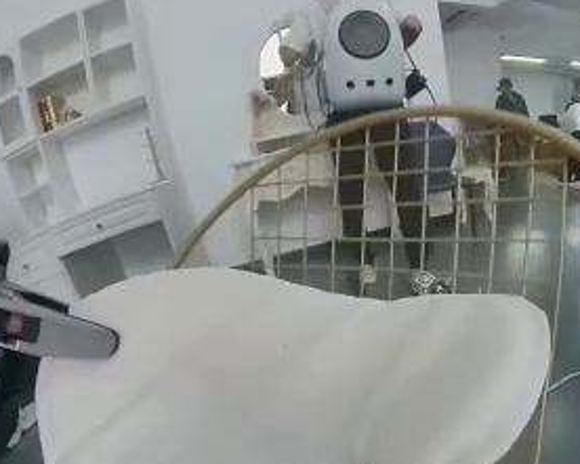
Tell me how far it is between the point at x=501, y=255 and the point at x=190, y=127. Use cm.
~196.3 centimeters
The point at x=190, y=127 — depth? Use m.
Around 1.981 meters.
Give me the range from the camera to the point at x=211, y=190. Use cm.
Its depth is about 207.2 centimeters.
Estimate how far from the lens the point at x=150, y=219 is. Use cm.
155.9 centimeters.
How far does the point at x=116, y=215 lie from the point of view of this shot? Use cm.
Roughly 153.7 centimeters from the viewpoint.
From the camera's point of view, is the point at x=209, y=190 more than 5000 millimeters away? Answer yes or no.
No.
